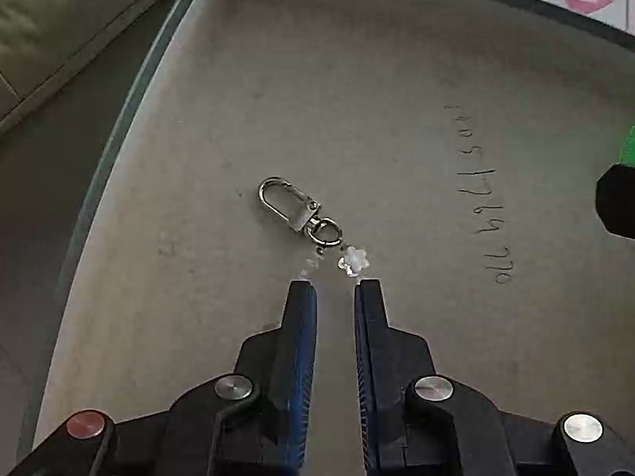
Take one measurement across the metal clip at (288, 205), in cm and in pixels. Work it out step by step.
Actual size ≈ 3.2 cm
Endpoints: (260, 185), (342, 242)
Size in the image = √((342 - 260)² + (242 - 185)²) = 100 px
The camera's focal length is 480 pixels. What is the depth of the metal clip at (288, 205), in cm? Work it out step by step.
Distance = focal length × actual size / size in the image = 480 × 3.2 / 100 = 15.4 cm
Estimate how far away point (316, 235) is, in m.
0.15
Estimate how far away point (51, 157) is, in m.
0.44
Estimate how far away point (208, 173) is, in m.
0.16
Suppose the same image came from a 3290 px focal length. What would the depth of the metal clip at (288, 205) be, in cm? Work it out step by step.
Distance = focal length × actual size / size in the image = 3290 × 3.2 / 100 = 105.3 cm
